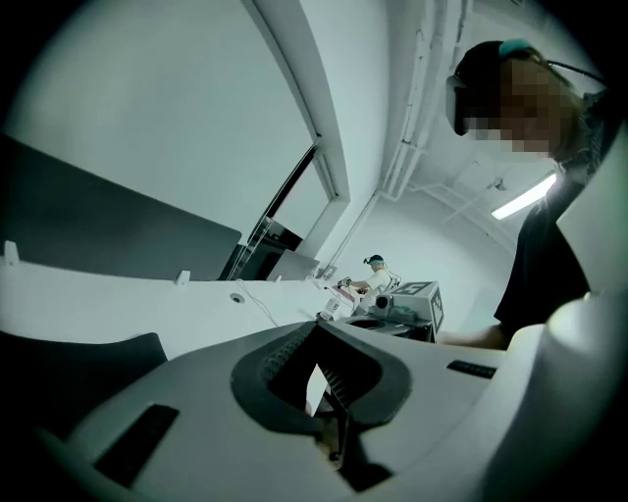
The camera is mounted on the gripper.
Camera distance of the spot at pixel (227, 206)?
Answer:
Roughly 60.9 cm.
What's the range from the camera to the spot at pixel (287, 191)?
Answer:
It's 99.9 cm away.
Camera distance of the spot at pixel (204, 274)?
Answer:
Maybe 48.3 cm.
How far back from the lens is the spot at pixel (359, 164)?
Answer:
The spot at pixel (359, 164) sits about 124.4 cm away.
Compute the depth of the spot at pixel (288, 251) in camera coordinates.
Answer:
Around 90.2 cm.
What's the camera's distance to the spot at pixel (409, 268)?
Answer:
251.0 cm, roughly.
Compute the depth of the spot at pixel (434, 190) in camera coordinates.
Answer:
Its depth is about 238.2 cm.
